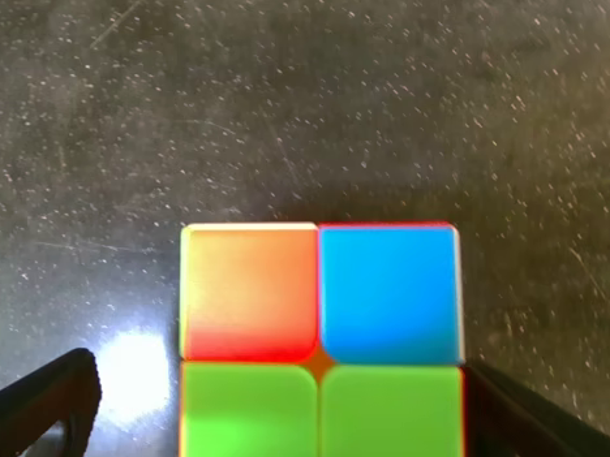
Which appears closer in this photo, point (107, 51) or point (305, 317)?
point (305, 317)

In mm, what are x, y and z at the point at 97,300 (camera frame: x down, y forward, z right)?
(22, 125, -63)

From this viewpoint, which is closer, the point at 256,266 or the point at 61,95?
the point at 256,266

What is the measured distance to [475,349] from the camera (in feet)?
0.404

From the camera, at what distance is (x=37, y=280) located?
0.414ft

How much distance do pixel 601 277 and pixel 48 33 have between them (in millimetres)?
185

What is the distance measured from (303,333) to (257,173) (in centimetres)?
6.5

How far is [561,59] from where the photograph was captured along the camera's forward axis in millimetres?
131

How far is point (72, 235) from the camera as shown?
0.128 meters

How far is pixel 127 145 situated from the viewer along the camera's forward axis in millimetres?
130

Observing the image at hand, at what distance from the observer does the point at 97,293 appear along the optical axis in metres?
0.126

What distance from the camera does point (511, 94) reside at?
130mm

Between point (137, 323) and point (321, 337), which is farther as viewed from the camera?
point (137, 323)

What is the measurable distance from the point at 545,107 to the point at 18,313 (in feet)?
0.559

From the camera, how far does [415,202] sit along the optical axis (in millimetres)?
127

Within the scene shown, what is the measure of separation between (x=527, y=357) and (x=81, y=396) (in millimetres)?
114

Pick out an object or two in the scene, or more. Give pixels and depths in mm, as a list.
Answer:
- colour puzzle cube (319, 344): 75 mm

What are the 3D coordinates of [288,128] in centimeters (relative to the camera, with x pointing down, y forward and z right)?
(-3.1, 13.0, -0.5)
